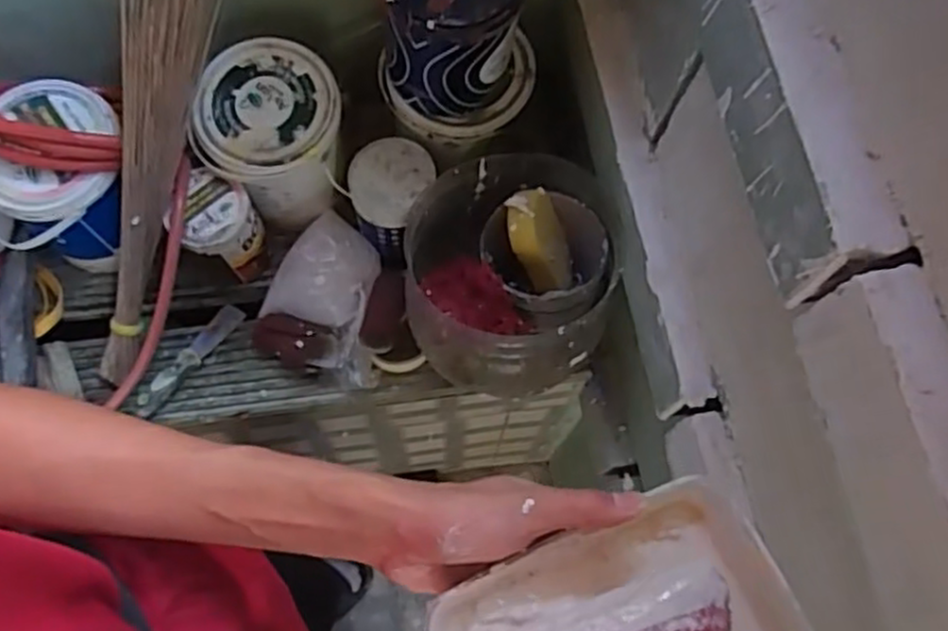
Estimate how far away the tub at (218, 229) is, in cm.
94.6
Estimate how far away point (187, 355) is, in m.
0.99
